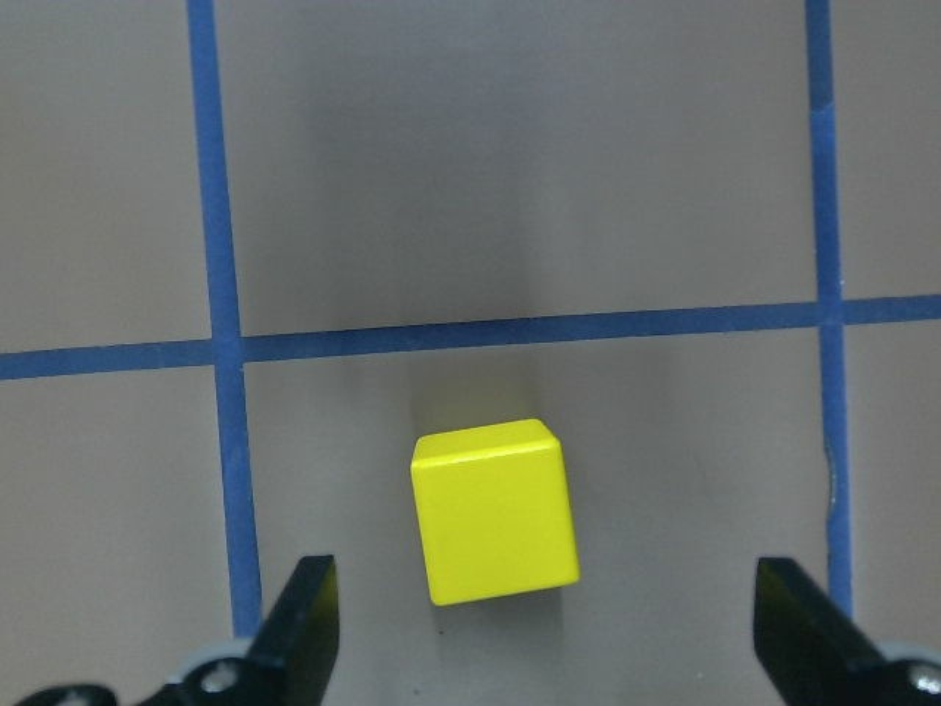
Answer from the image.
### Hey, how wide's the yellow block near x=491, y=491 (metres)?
roughly 0.049 m

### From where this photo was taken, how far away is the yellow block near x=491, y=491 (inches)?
roughly 8.7 in

